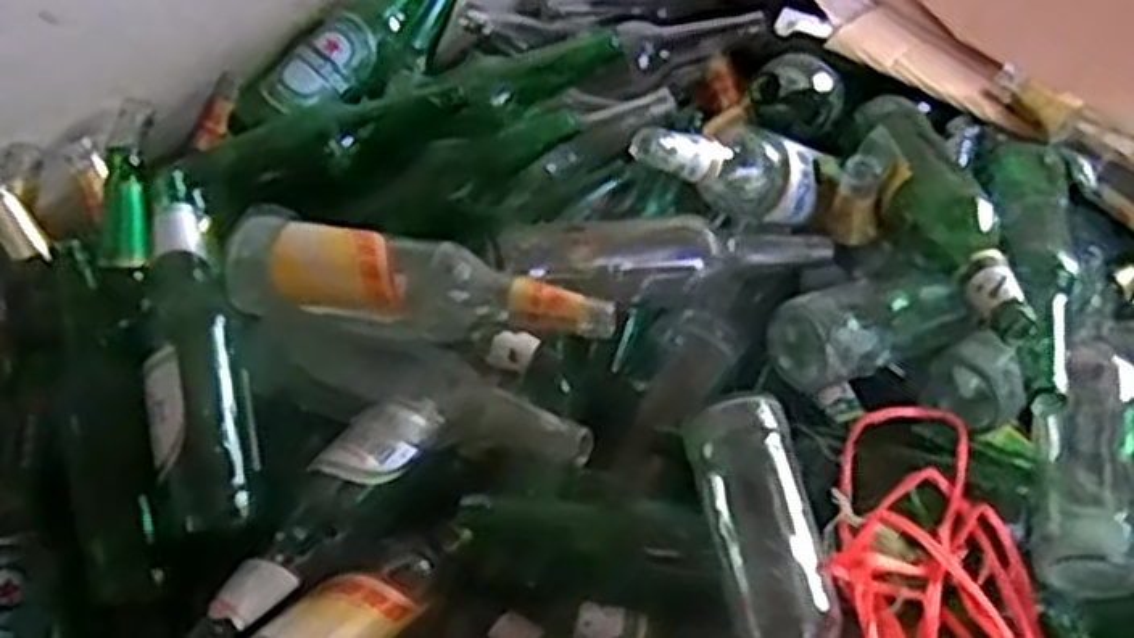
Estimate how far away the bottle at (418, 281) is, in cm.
81.9
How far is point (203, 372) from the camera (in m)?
0.800
